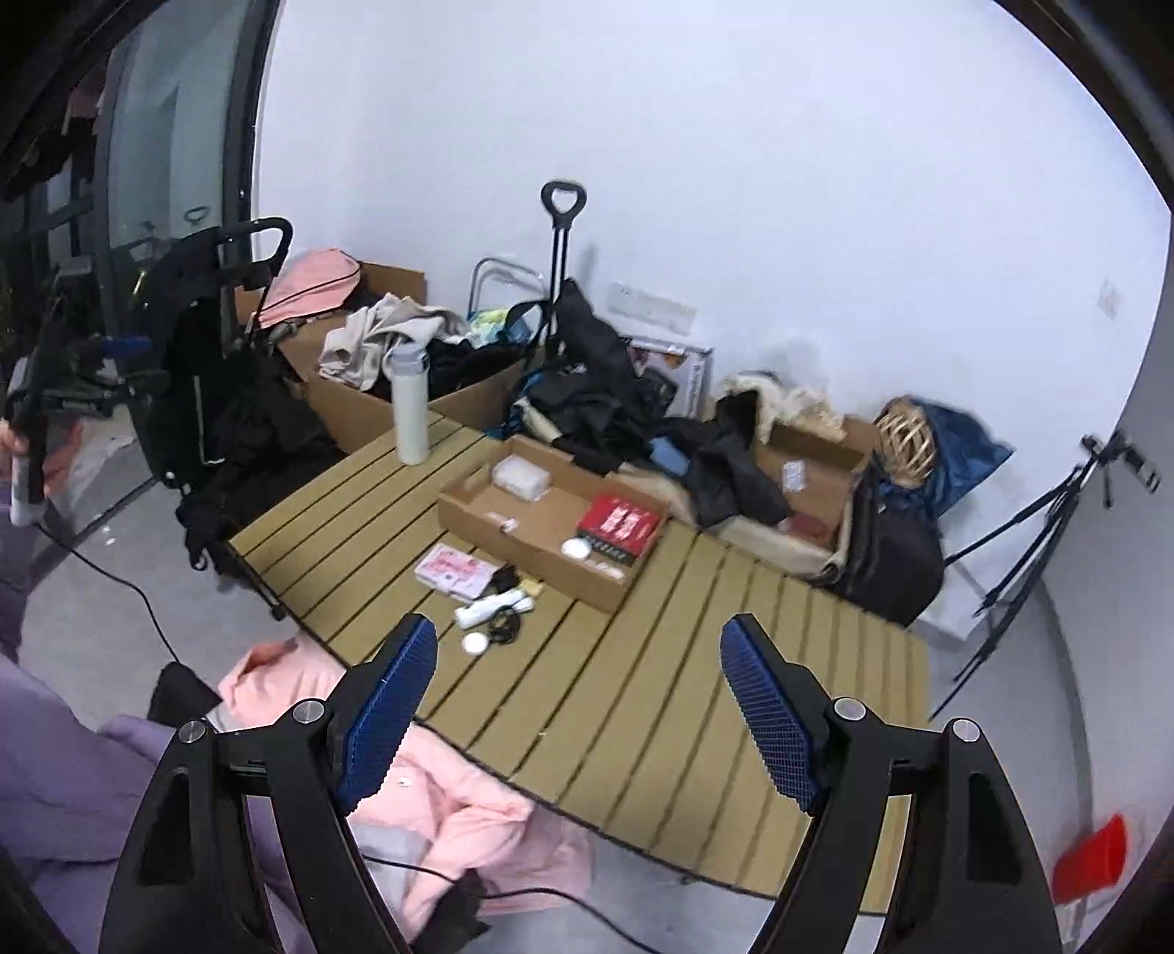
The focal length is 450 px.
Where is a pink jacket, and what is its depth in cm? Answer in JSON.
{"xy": [439, 800], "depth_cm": 38.4}
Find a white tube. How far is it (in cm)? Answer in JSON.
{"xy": [489, 607], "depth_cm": 56.9}
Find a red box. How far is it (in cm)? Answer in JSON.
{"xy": [621, 528], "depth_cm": 71.0}
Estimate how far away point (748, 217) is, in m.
0.910
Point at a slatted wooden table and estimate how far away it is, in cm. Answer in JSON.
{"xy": [660, 696], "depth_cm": 53.5}
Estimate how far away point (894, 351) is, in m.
0.891
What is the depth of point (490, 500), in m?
0.763
